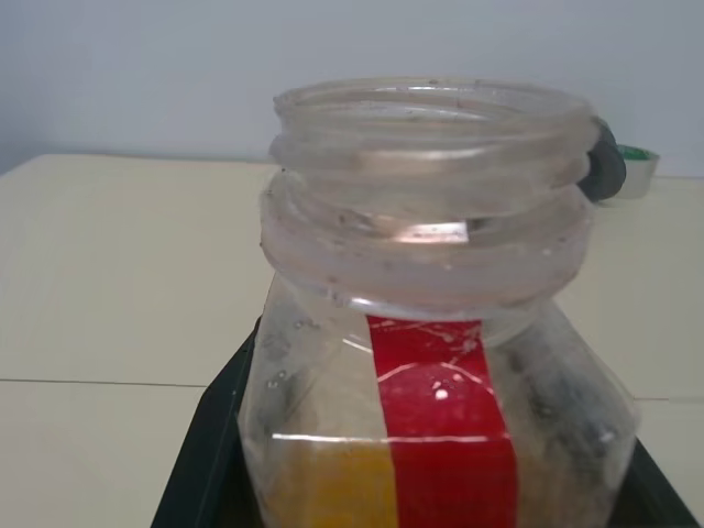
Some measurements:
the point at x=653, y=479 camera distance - 6.6 centimeters
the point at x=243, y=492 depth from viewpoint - 6.4 centimeters
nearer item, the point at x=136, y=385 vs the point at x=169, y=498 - The point at x=169, y=498
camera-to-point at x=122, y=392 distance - 23.7 centimeters
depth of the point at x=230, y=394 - 7.1 centimeters
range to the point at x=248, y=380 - 7.3 centimeters
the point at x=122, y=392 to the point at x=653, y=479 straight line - 24.7 centimeters
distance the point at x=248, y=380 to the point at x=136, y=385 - 20.4 centimeters
